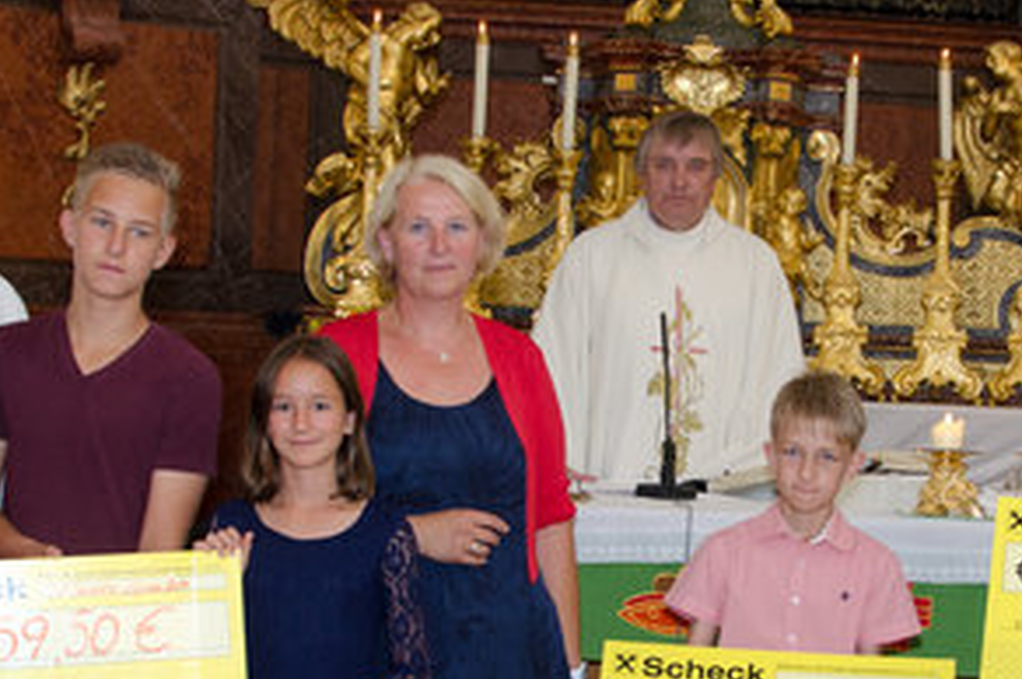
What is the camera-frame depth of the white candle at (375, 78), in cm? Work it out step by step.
Edges: (374, 10), (374, 146)
Real size across the line of sight ≈ 39.4 cm
Apparent size = 146 − 10 = 136 px
Focal length ≈ 2290 px
Depth = focal length × real size ÷ apparent size = 2290 × 39.4 ÷ 136 = 663.4 cm
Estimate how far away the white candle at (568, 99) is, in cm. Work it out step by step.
Edges: (573, 32), (567, 152)
Real size across the line of sight ≈ 37.1 cm
Apparent size = √((573 − 567)² + (152 − 32)²) = 120 px
Depth = focal length × real size ÷ apparent size = 2290 × 37.1 ÷ 120 = 708.0 cm
